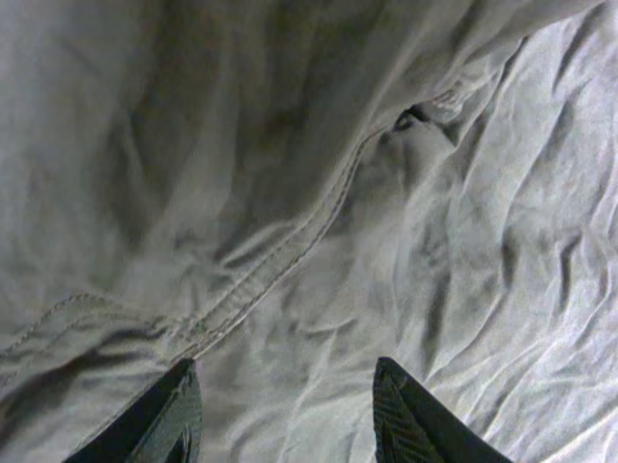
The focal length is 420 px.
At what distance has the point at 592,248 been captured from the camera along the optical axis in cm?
22.6

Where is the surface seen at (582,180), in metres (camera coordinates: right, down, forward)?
(0.139, -0.026, 0.218)

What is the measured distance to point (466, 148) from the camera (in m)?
0.191

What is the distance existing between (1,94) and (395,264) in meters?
0.157

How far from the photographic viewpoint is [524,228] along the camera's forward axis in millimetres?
207

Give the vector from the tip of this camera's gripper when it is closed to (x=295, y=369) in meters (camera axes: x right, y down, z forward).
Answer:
(0.000, 0.023, 0.076)

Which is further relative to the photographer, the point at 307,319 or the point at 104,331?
the point at 307,319

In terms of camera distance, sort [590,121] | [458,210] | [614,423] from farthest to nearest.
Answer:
[614,423]
[590,121]
[458,210]

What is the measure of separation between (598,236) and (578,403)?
9.2cm

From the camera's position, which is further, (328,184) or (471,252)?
(471,252)

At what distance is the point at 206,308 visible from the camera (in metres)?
0.156

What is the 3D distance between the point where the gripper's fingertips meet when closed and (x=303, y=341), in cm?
7.7

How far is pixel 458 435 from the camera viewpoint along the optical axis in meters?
0.062

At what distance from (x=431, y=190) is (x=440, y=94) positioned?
0.042 m

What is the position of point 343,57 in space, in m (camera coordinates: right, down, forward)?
(0.013, -0.068, 0.164)

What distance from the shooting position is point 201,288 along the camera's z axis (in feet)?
0.506

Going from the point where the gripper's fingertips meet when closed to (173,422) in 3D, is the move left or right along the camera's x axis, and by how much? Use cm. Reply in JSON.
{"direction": "left", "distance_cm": 1.9}

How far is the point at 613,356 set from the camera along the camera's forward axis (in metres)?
0.239

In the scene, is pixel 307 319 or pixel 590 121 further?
pixel 590 121

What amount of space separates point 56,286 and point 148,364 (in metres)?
0.043

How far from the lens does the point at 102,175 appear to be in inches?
5.46

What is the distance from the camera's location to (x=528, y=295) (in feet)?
0.697

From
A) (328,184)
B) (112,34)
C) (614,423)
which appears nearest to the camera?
(112,34)

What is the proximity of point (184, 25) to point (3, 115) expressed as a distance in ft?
0.218

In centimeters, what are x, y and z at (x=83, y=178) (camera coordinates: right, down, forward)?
(-7.6, -1.8, 13.7)

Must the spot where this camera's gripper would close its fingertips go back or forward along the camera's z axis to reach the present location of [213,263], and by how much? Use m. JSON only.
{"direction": "forward", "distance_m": 0.060}
